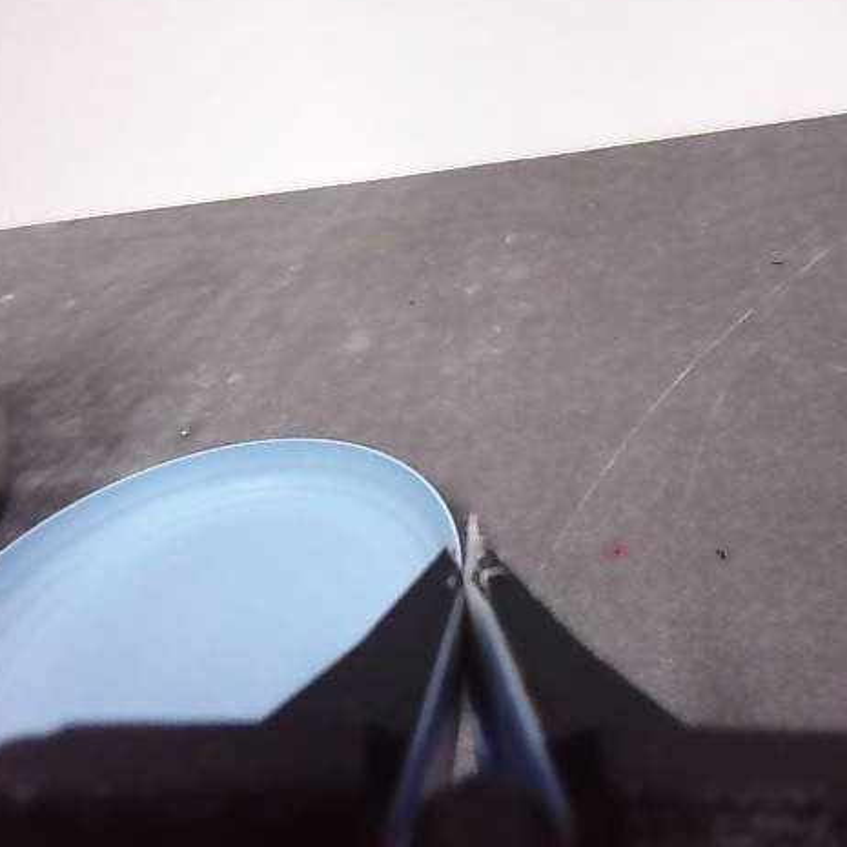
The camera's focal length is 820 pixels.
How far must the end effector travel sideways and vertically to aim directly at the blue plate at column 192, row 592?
107 millimeters left; 112 millimeters down
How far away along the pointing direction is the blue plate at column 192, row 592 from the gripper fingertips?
Approximately 158 millimeters
